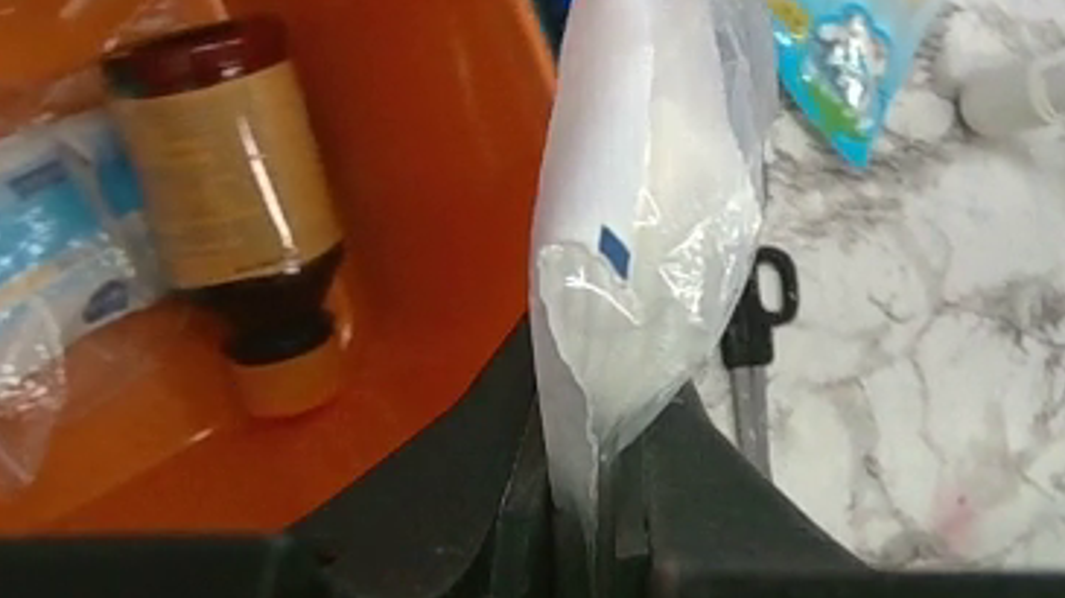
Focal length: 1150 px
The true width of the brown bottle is 4.1 cm.
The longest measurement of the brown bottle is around 10.0 cm.
